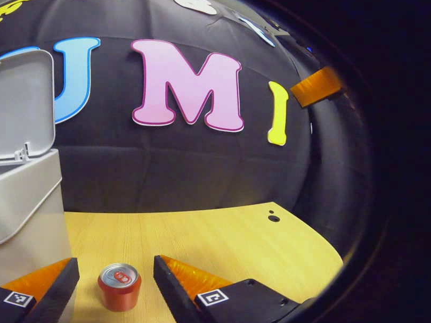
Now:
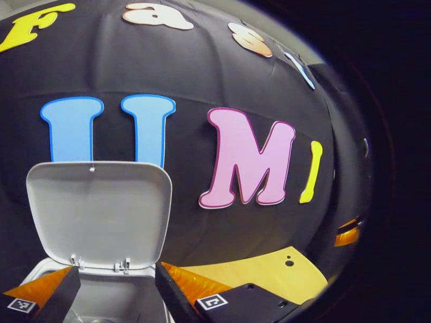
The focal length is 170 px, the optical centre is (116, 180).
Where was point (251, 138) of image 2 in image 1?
[182, 62]
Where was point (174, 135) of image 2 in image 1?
[101, 63]
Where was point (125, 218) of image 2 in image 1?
[21, 97]
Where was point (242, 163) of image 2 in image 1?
[175, 81]
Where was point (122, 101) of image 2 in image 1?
[55, 44]
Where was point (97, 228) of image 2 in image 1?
[1, 111]
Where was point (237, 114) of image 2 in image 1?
[163, 43]
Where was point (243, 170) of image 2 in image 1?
[179, 88]
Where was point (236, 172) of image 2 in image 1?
[170, 88]
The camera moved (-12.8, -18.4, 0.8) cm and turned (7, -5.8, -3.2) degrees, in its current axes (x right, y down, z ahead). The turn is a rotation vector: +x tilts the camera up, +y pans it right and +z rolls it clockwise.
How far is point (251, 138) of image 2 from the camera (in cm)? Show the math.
Match in image 1: (182, 62)
Lens distortion: too large to triangulate
Depth by eye ≈ 34.2 cm
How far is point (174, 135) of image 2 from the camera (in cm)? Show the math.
Match in image 1: (101, 63)
Lens distortion: too large to triangulate
Depth by eye ≈ 38.0 cm
